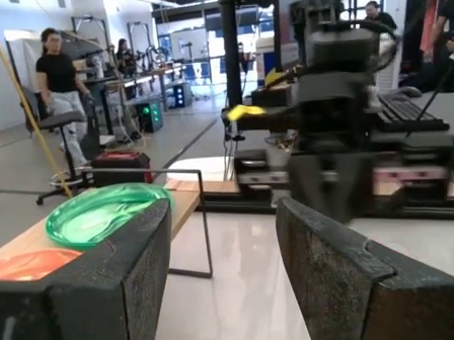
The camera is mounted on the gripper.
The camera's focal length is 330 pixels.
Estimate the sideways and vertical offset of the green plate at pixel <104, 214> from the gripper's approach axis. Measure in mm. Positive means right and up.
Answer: (-128, -151)
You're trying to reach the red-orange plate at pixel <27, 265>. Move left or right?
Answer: left
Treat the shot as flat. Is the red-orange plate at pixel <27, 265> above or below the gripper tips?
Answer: below
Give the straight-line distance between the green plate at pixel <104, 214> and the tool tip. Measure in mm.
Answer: 337
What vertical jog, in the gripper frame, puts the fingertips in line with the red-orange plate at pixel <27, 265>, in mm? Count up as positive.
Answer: -155
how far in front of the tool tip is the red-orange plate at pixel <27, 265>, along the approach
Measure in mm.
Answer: 174
